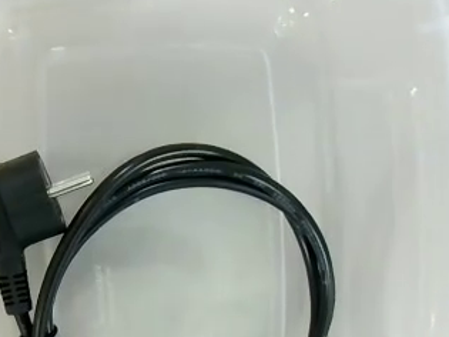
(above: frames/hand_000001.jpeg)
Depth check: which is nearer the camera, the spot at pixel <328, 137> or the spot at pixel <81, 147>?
The spot at pixel <81, 147>.
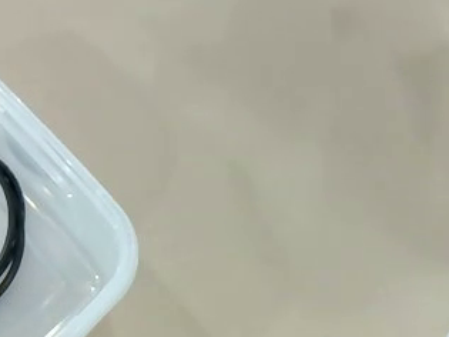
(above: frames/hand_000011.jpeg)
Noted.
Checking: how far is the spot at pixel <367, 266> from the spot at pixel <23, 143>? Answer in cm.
30.0 cm.
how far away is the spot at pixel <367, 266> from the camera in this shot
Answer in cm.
43.9 cm.
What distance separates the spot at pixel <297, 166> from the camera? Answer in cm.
46.6 cm.
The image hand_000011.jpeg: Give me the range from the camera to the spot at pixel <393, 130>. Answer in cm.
50.5 cm.
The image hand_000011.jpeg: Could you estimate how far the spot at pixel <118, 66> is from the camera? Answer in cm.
47.8 cm.
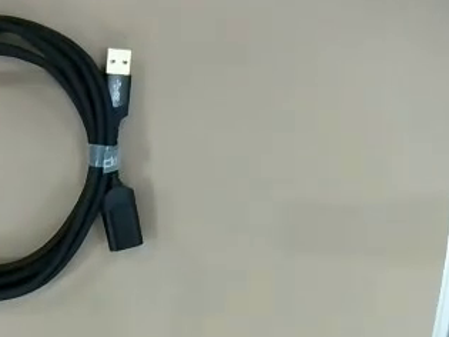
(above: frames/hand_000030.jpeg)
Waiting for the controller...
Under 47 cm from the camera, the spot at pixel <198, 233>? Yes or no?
Yes.
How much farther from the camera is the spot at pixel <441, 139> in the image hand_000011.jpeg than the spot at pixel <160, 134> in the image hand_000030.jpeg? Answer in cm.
25.1 cm.
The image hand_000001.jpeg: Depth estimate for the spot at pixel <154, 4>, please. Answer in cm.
23.8 cm.
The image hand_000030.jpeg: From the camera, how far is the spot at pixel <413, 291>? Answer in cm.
28.8 cm.
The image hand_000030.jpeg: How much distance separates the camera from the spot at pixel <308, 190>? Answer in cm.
27.5 cm.
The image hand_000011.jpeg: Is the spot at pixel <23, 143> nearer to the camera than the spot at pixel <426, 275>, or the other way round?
The spot at pixel <23, 143>.
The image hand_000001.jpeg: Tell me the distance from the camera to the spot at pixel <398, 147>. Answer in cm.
21.8 cm.
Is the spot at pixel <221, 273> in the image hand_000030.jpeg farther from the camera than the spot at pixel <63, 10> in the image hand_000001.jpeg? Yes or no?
Yes.
